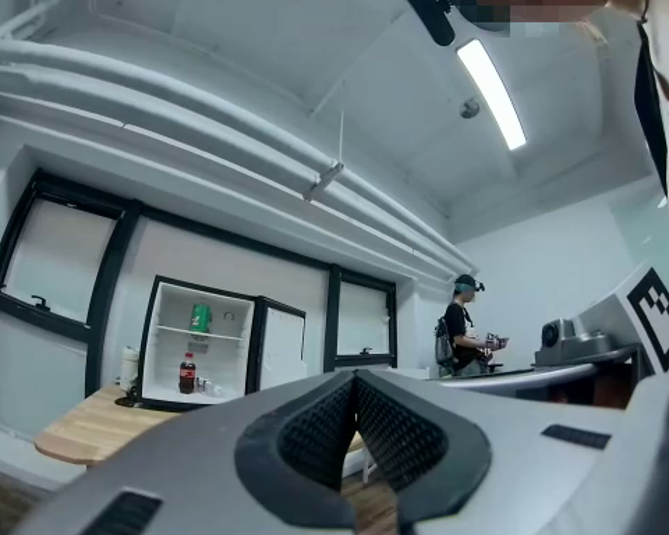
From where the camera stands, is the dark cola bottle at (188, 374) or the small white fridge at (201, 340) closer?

The dark cola bottle

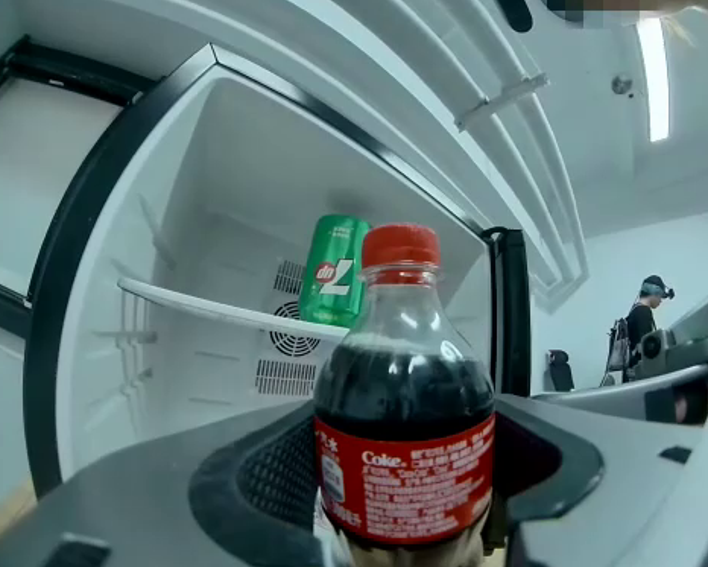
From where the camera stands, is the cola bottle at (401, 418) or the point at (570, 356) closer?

The cola bottle at (401, 418)

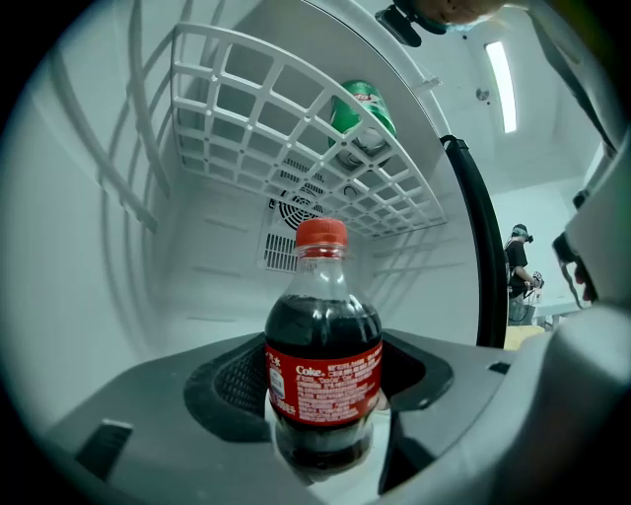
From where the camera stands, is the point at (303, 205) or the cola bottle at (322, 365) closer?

The cola bottle at (322, 365)

